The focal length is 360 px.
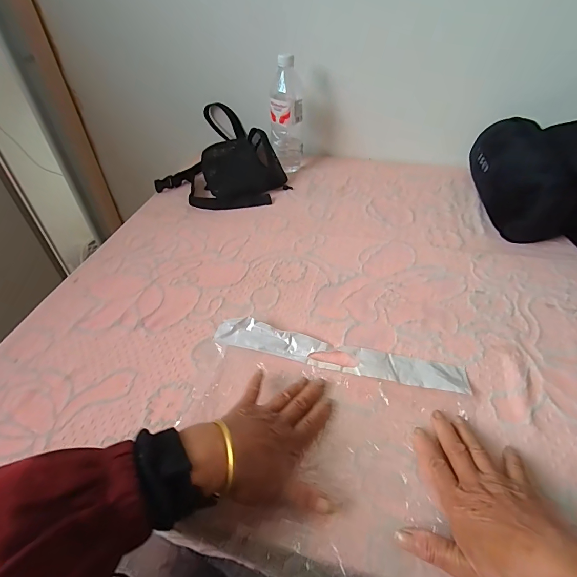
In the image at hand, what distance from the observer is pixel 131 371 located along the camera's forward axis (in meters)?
0.44

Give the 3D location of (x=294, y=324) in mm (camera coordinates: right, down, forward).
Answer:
(9, 49, 491)

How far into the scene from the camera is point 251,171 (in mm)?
736

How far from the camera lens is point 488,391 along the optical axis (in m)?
0.41

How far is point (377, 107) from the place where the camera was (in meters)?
1.00

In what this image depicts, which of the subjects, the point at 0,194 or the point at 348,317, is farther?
the point at 0,194

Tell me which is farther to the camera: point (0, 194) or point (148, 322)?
point (0, 194)

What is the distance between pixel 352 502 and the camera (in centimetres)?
33.3

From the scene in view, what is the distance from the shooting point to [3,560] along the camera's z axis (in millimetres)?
190

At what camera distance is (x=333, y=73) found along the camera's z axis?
39.31 inches

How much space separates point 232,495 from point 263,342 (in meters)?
0.20

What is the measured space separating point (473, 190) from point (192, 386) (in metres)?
0.65

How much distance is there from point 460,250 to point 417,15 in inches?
27.15

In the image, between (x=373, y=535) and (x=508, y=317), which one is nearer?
(x=373, y=535)

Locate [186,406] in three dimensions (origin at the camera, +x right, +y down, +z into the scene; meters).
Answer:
(-0.115, 0.133, 0.407)

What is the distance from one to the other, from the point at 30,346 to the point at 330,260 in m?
0.44

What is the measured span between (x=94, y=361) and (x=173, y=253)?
22.5cm

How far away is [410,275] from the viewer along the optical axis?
21.97 inches

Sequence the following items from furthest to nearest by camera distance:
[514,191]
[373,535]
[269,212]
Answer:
[269,212] → [514,191] → [373,535]

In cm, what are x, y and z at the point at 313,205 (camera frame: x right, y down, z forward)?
(5.0, -16.5, 71.3)

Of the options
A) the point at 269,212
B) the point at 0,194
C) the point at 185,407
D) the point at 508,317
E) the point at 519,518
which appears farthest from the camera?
the point at 0,194

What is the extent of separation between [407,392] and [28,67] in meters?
1.19

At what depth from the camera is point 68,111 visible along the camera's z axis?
37.10 inches
